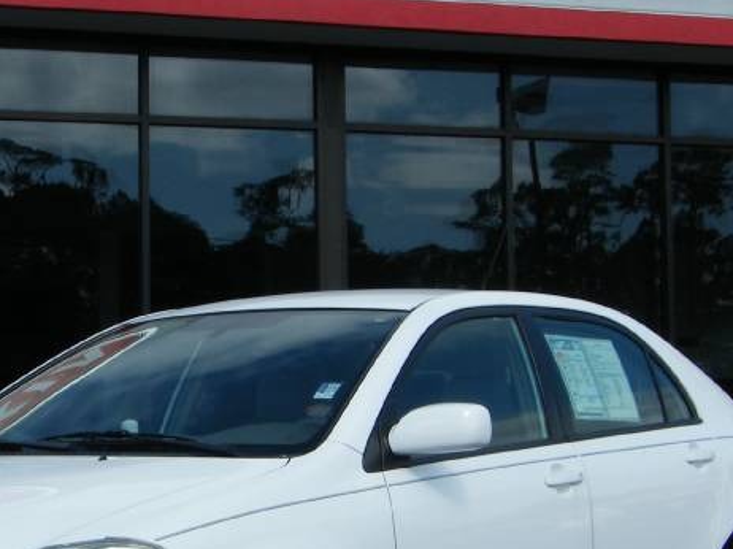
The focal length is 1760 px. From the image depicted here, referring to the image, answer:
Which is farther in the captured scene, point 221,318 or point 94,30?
point 94,30

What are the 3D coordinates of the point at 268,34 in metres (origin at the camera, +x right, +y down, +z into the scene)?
(-0.69, -1.69, 12.39)

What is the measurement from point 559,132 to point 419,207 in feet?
4.19

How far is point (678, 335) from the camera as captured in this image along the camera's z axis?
44.3 ft

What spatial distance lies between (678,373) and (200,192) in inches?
249

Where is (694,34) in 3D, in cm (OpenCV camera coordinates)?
(237, -174, 1307)

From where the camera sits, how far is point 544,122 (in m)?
13.4

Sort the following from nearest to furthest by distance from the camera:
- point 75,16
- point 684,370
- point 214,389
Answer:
point 214,389 → point 684,370 → point 75,16

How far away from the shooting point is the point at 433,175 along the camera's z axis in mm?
13031

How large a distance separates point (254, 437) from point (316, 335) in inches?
23.3

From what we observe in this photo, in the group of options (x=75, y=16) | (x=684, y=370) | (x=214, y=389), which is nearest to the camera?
(x=214, y=389)

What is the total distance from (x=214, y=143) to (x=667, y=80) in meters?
3.64

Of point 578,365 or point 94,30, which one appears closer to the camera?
point 578,365

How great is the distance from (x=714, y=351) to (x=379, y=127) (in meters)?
3.13

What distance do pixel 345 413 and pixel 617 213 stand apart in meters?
8.84

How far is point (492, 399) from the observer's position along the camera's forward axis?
5.53 metres

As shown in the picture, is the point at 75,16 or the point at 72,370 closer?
the point at 72,370

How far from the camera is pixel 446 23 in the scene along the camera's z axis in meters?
12.4

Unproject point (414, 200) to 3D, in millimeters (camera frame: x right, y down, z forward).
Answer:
(350, -539, 12960)

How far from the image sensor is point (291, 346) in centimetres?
538

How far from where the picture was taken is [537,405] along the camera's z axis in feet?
18.6

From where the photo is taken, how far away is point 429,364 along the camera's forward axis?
17.6 feet

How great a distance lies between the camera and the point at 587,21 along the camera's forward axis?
12821 millimetres
